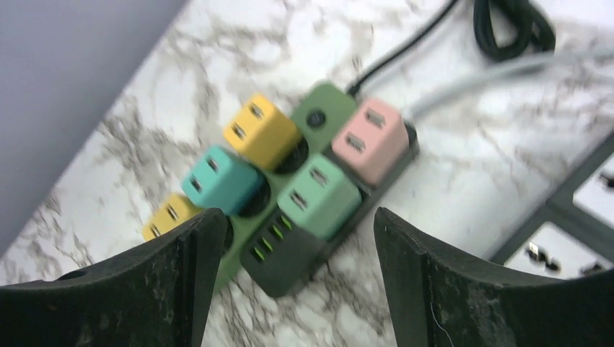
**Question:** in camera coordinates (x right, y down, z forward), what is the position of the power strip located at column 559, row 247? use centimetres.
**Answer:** (12.8, 3.7, 15.8)

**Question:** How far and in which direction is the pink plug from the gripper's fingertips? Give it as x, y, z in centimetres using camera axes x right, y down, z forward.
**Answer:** (4.2, -3.9, 3.6)

